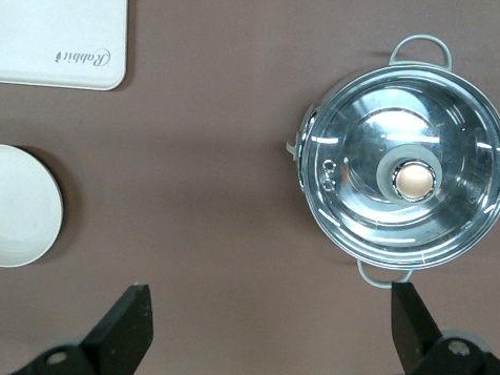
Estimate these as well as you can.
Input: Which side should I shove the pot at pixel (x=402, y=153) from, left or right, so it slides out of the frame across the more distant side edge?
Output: right
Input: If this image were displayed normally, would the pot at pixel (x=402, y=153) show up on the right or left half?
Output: right
